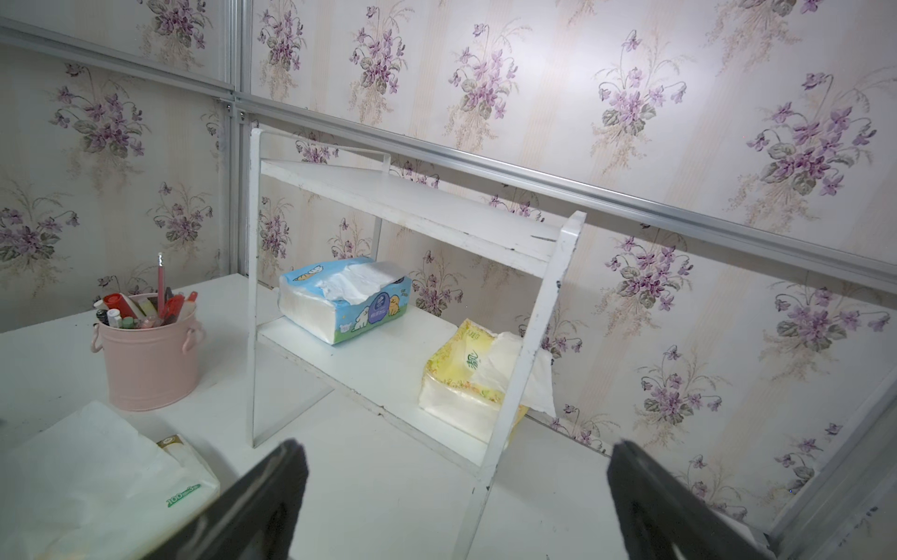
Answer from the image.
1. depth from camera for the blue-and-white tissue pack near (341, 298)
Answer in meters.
0.346 m.
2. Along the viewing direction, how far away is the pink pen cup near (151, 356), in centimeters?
39.5 cm.
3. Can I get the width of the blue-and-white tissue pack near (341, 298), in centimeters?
9.6 cm.
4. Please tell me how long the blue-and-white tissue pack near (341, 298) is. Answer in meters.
0.158 m.
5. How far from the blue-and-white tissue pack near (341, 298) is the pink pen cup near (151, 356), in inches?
10.7 in.
